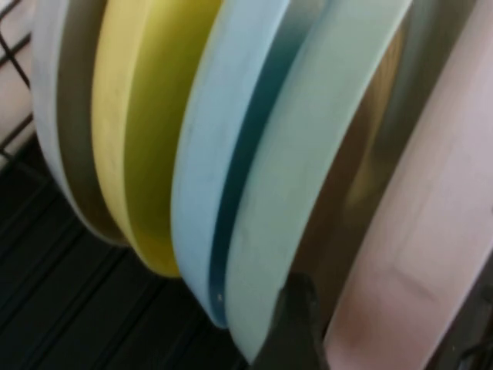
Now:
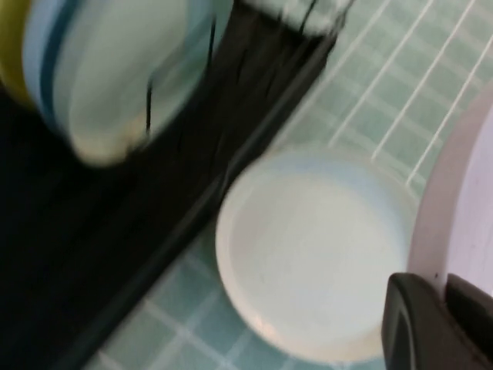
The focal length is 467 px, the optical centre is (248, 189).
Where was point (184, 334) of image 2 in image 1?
out of view
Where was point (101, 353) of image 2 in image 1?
out of view
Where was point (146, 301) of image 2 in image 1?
out of view
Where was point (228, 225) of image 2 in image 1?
out of view
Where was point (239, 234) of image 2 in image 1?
out of view
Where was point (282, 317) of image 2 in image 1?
out of view
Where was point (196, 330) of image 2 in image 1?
out of view
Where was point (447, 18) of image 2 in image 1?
out of view
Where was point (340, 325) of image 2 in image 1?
out of view
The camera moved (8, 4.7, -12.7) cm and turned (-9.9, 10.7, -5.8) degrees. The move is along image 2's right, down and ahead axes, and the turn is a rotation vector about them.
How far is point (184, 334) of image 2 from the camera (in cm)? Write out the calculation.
Same point in image 1: out of view, so can't triangulate
Depth: about 37.5 cm
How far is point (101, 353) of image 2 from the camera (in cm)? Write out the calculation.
Same point in image 1: out of view, so can't triangulate
Depth: about 36.0 cm
